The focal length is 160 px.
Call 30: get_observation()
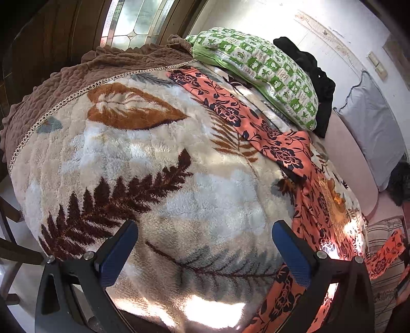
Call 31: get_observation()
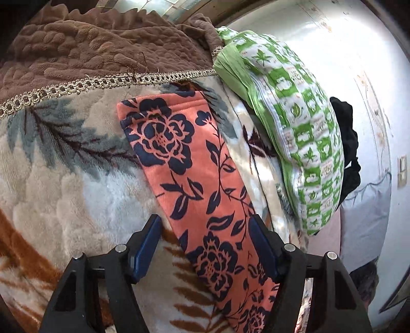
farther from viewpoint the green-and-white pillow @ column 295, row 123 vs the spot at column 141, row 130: The green-and-white pillow @ column 295, row 123
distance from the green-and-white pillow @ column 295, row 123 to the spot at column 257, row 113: 64 millimeters
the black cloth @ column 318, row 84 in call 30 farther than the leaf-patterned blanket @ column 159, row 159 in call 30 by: 273 millimeters
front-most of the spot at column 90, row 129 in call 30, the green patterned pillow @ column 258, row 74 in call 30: The spot at column 90, row 129 in call 30
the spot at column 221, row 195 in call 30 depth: 184 millimeters
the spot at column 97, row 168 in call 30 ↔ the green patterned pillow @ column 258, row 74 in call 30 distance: 480 millimeters
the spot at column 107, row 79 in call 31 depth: 95 millimeters
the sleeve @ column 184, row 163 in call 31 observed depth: 141 millimeters
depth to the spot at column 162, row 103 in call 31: 133 millimeters
